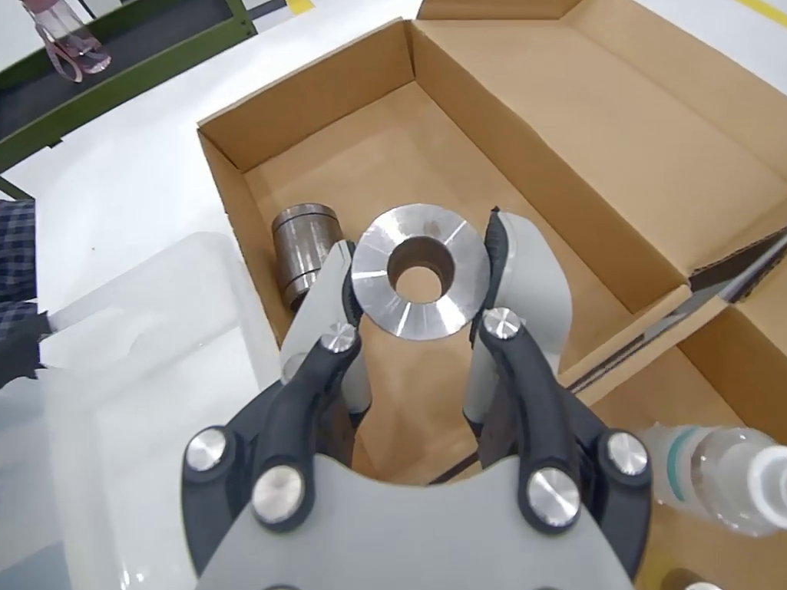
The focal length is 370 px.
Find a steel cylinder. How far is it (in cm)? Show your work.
Position in the image: (305, 241)
Edges: (276, 280), (323, 205)
Apparent span = sqrt((323 - 276)^2 + (280 - 205)^2) = 89 px
Actual span ≈ 6.4 cm
Distance from the camera = focal length * actual span / apparent span = 370 * 6.4 / 89 = 26.6 cm
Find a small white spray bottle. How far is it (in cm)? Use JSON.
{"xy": [738, 477], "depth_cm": 11.7}
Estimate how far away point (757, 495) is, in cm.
11.0
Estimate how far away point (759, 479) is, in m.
0.110
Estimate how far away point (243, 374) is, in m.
0.275
